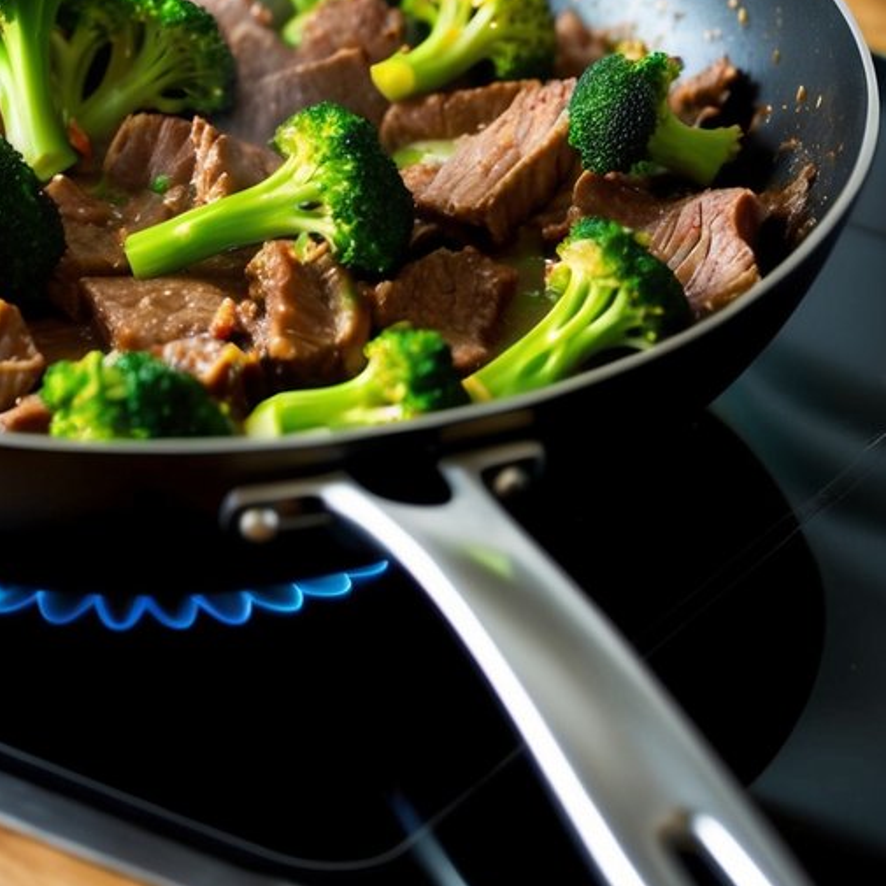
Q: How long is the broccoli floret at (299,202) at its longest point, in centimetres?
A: I'd put the broccoli floret at (299,202) at 7.1 cm.
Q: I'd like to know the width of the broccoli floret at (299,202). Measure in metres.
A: 0.042 m
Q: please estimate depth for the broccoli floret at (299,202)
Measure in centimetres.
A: It's about 99.1 cm away.
